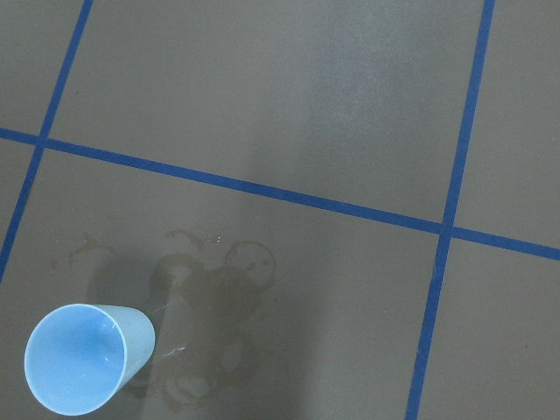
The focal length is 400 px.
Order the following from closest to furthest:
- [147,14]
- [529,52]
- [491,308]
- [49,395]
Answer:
[49,395]
[491,308]
[529,52]
[147,14]

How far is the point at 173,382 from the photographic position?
36.1 cm

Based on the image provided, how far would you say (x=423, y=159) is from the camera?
0.37m

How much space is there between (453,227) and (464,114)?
105 millimetres

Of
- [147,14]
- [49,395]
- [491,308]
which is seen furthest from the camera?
[147,14]

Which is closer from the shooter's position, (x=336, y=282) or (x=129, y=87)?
(x=336, y=282)

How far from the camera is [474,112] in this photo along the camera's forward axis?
37.1 centimetres

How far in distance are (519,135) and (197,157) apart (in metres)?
0.30

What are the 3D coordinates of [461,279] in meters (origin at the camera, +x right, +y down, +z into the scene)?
(0.159, 0.062, 0.354)

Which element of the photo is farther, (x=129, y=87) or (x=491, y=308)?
(x=129, y=87)

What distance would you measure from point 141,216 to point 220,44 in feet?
0.60

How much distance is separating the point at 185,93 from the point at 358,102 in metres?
0.17

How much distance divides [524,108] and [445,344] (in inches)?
8.82

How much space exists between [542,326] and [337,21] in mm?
333

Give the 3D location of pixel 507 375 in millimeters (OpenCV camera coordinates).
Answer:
(194, 142, 342)

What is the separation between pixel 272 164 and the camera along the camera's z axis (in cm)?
37.8

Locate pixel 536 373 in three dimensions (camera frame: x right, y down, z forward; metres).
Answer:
(0.217, 0.140, 0.340)

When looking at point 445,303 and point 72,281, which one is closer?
point 445,303

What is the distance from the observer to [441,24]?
0.38 meters

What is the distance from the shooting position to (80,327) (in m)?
0.35

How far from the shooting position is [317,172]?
374 mm

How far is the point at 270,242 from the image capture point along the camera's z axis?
1.212 ft

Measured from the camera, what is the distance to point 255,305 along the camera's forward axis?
364mm
